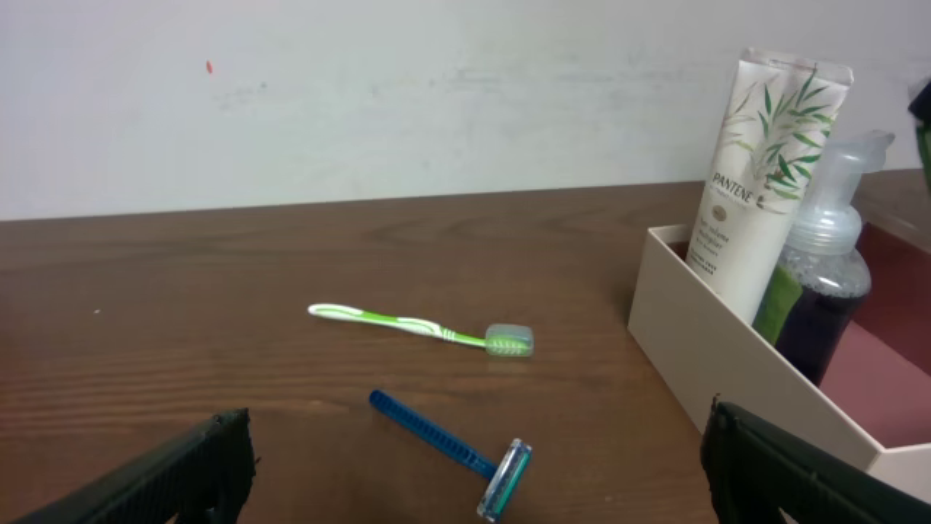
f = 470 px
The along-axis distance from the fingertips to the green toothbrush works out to 0.22 m.
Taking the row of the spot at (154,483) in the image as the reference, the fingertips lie above it.
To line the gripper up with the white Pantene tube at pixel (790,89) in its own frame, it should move 0.16 m right and 0.05 m up.
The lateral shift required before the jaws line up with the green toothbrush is 0.03 m right.
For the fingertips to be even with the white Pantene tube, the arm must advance 0.18 m.
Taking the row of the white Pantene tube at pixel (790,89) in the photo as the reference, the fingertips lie below it.
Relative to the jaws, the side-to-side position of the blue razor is 0.02 m right.
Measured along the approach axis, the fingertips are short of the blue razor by 0.11 m.
